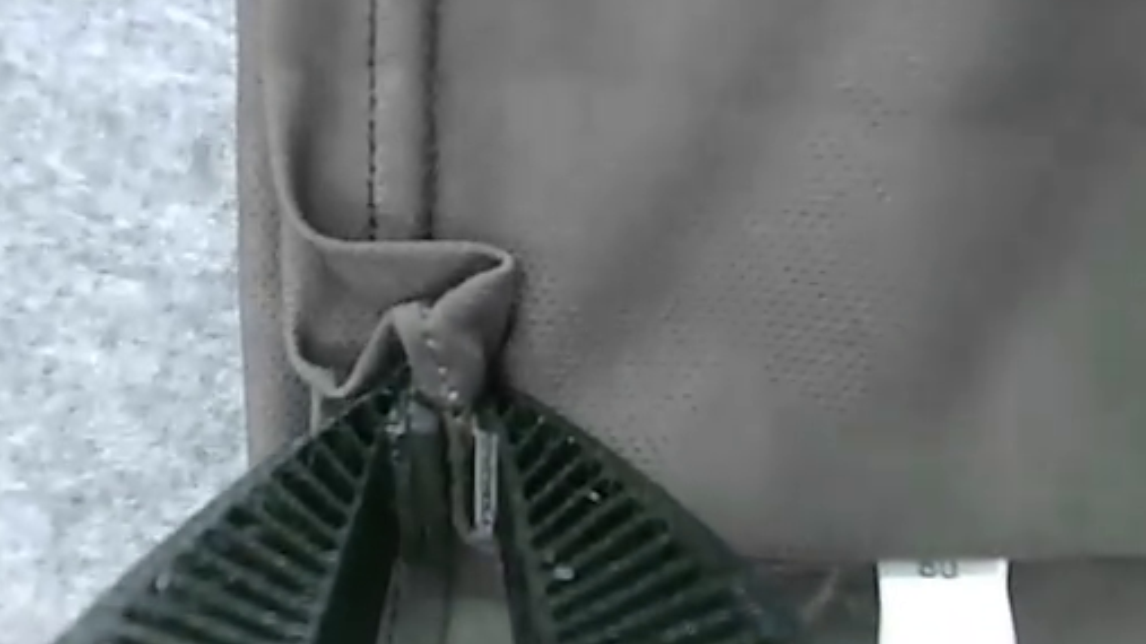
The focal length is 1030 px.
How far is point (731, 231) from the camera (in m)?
0.116
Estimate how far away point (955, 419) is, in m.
0.121
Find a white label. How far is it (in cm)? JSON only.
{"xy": [941, 622], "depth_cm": 12.6}
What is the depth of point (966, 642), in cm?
12.6
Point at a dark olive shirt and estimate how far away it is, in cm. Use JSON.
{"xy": [760, 100], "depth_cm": 11.3}
